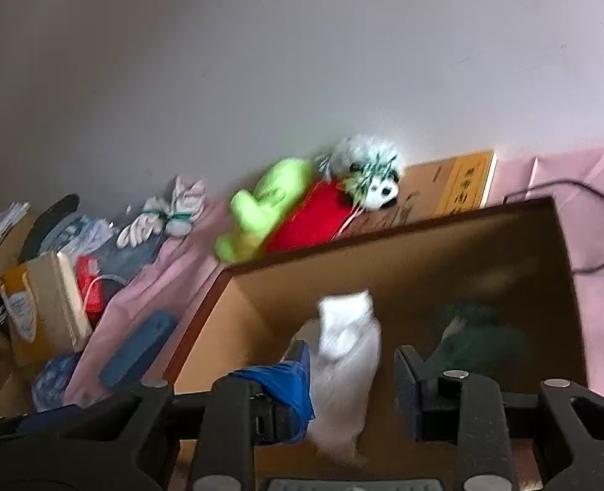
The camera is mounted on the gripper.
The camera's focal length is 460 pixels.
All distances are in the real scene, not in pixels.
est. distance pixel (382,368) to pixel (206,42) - 55 centimeters
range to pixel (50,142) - 108 centimeters
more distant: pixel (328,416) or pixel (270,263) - pixel (270,263)
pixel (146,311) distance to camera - 73 centimeters
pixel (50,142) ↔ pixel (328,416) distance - 107 centimeters
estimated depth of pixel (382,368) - 40 centimeters
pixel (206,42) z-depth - 67 centimeters
